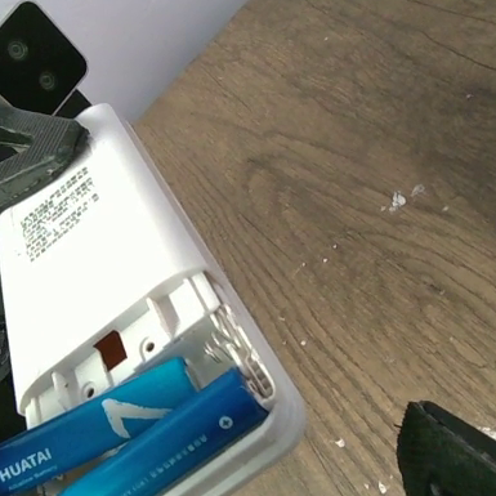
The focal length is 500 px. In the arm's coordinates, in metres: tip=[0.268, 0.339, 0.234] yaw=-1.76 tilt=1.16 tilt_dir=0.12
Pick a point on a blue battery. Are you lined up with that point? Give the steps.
Blue battery: at (45, 451)
Spot straight below the gripper: (201, 432)
Offset right in the image ≈ -0.021 m
Offset up in the image ≈ -0.005 m
Image right, in the arm's axes = (cos(yaw), sin(yaw)) = (cos(-1.76), sin(-1.76)) = (-0.188, -0.982)
Image up, in the arm's axes = (-sin(yaw), cos(yaw)) = (0.982, -0.188)
Move = offset right × image right + offset up × image up = -0.021 × (-0.188, -0.982) + (-0.005) × (0.982, -0.188) = (-0.001, 0.022) m
Target = tip + move = (0.268, 0.339) + (-0.001, 0.022) = (0.267, 0.361) m
Distance to move = √((-0.001)² + 0.022²) = 0.022 m
Lined up (within 0.02 m)? 0.022 ≥ 0.02, so no
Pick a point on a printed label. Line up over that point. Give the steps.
Printed label: at (59, 213)
Spot straight below the gripper: (201, 432)
Offset right in the image ≈ -0.035 m
Offset up in the image ≈ 0.060 m
Image right, in the arm's axes = (cos(yaw), sin(yaw)) = (cos(-1.76), sin(-1.76)) = (-0.188, -0.982)
Image up, in the arm's axes = (-sin(yaw), cos(yaw)) = (0.982, -0.188)
Move = offset right × image right + offset up × image up = -0.035 × (-0.188, -0.982) + 0.060 × (0.982, -0.188) = (0.066, 0.023) m
Target = tip + move = (0.268, 0.339) + (0.066, 0.023) = (0.334, 0.362) m
Distance to move = √(0.066² + 0.023²) = 0.070 m
Lined up already (within 0.02 m)? 0.070 ≥ 0.02, so no
